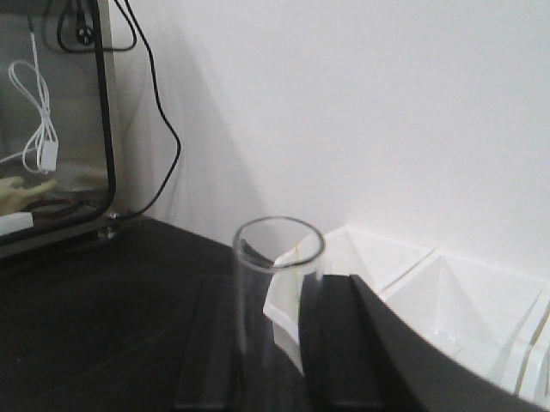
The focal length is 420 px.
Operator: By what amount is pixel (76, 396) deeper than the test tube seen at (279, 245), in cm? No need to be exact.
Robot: 39
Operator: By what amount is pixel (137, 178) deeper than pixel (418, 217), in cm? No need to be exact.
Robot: 45
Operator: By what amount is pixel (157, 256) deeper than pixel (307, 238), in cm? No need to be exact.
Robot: 80
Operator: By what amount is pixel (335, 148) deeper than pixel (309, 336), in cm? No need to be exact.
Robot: 64
